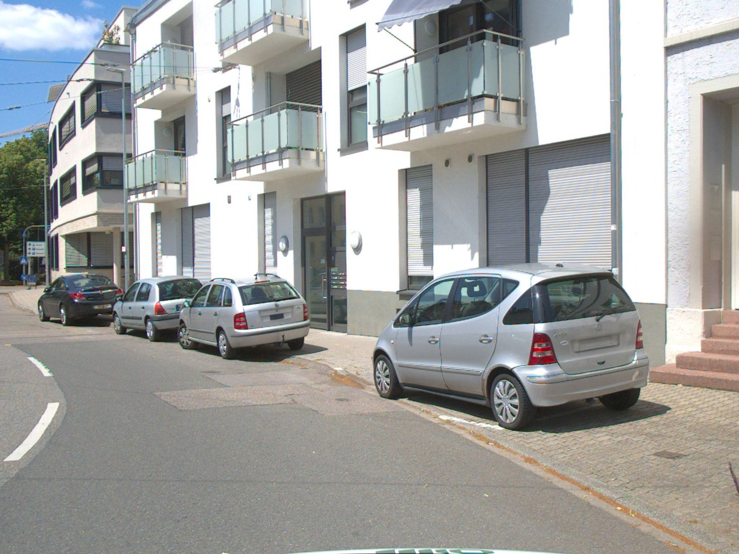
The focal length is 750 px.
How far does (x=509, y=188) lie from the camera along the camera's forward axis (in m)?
12.8

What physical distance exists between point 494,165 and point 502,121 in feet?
4.45

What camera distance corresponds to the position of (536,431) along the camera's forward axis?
23.8 ft

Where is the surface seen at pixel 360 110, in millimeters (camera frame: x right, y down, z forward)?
(-196, -3580, 16806)

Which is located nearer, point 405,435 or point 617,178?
point 405,435

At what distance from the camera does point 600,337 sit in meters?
7.40

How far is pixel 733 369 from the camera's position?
902 cm

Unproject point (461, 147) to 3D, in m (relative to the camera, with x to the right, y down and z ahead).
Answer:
(1.67, -2.24, 13.52)

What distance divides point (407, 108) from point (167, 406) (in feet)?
22.3

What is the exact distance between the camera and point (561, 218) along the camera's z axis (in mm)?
11882

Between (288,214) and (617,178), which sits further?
(288,214)

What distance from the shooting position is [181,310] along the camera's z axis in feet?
58.9

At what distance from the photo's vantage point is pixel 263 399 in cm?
939

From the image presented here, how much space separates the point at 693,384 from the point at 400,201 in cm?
745

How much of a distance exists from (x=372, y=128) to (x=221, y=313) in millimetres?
4939

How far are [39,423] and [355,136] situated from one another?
10512mm

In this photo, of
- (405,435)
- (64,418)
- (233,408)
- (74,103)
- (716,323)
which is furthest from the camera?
(74,103)

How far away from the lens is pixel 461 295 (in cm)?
845

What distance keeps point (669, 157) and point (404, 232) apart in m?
6.11

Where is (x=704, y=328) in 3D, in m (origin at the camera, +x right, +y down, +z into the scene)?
(4.44, 0.66, 9.74)

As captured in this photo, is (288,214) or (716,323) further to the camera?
(288,214)

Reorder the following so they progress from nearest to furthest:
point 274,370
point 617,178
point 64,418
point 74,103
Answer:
1. point 64,418
2. point 617,178
3. point 274,370
4. point 74,103

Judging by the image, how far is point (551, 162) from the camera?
39.4ft
